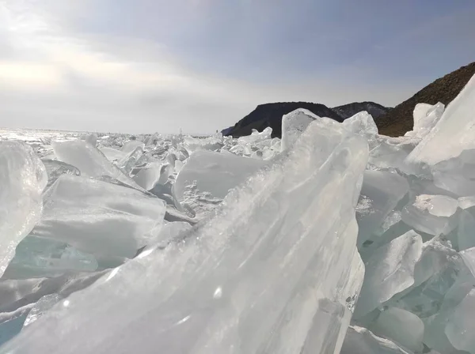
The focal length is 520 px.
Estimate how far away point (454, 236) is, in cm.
268.4
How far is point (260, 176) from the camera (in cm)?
253.6
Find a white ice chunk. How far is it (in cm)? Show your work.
Pixel: (98, 216)
Edges: (44, 209), (160, 222)
Span in pixels = √((160 - 44)² + (222 - 209)²) = 117 px
Actual span ≈ 60.0 cm
Depth = focal length · actual span / span in pixels = 520 · 60.0 / 117 = 266.7 cm
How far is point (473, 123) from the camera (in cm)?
274.4
